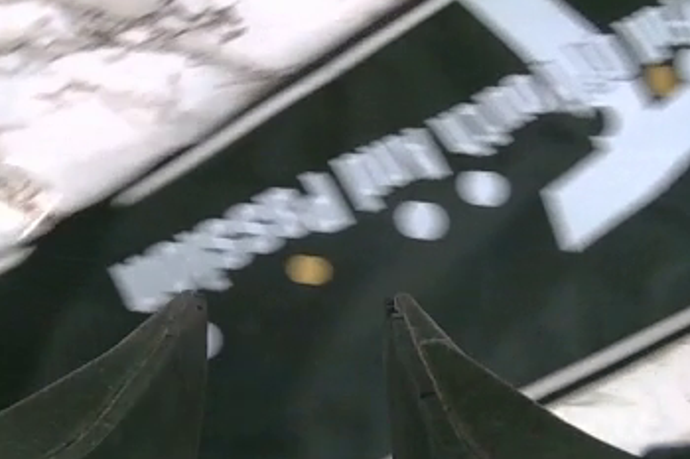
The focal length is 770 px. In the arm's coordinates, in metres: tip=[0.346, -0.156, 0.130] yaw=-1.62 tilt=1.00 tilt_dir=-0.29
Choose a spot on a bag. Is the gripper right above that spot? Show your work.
Bag: at (521, 243)
Where the gripper would land: (185, 295)
Error right in the picture: about 0.133 m
Error up in the picture: about 0.019 m
Picture right, in the arm's axes = (cos(yaw), sin(yaw)) = (cos(-1.62), sin(-1.62)) = (-0.049, -0.999)
Picture up, in the arm's axes = (-sin(yaw), cos(yaw)) = (0.999, -0.049)
Move = error right * picture right + error up * picture up = 0.133 * (-0.049, -0.999) + 0.019 * (0.999, -0.049) = (0.012, -0.134) m
Target = tip + move = (0.346, -0.156) + (0.012, -0.134) = (0.358, -0.290) m
Length of the move = sqrt(0.012^2 + (-0.134)^2) = 0.135 m
Lined up (within 0.02 m)? 0.135 >= 0.02, so no
